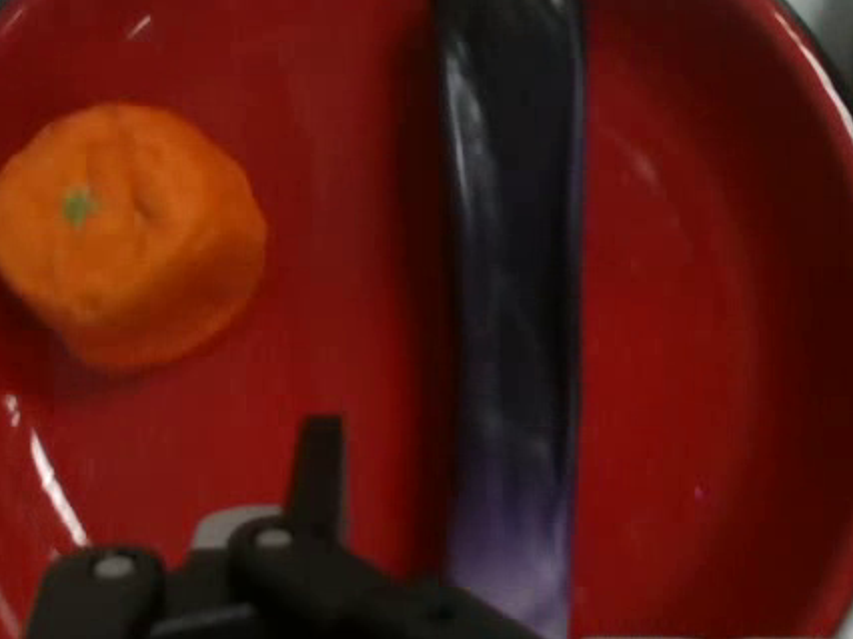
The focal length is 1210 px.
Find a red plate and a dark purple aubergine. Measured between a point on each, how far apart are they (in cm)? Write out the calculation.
Red plate: at (727, 335), depth ≈ 29.9 cm
Dark purple aubergine: at (511, 257), depth ≈ 29.1 cm
Offset across the image ≈ 5.7 cm
Depth offset = 29.9 − 29.1 = 0.8 cm
Distance = √(offset across the image² + depth offset²) = √(5.7² + 0.8²) = 5.8 cm
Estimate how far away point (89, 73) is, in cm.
31.3
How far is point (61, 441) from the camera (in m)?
0.31
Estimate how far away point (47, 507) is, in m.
0.30
